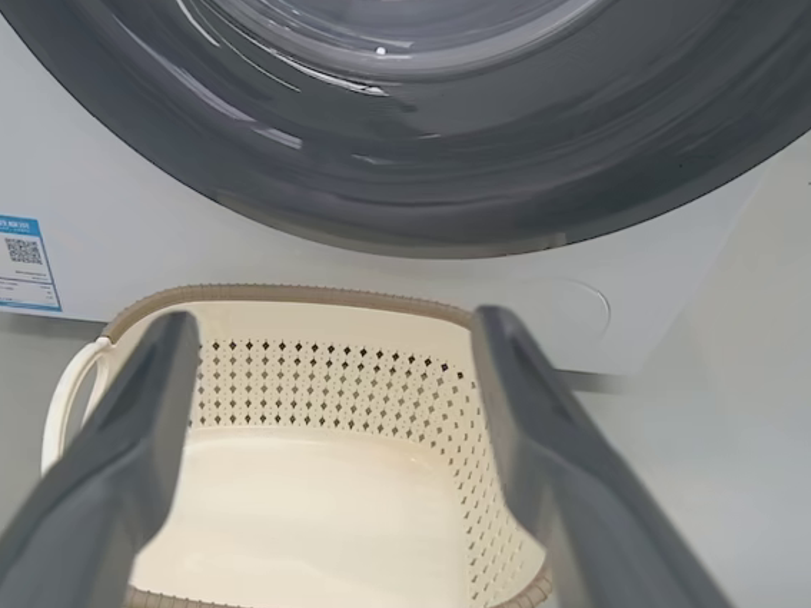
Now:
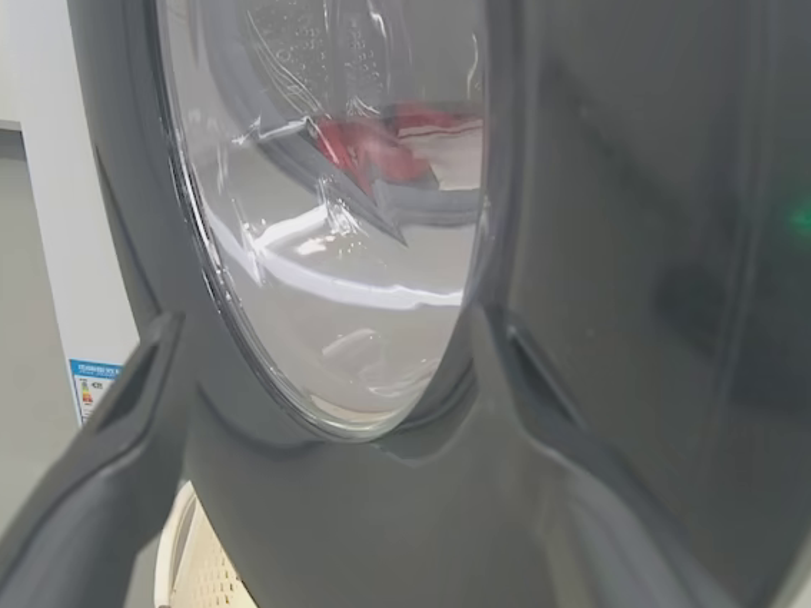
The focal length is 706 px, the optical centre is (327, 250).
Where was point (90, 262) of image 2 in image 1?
out of view
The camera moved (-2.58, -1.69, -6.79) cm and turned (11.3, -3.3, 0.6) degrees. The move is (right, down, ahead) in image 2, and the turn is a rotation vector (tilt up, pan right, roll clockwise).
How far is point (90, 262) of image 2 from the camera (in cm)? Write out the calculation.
Same point in image 1: out of view, so can't triangulate
Depth ≈ 49.6 cm
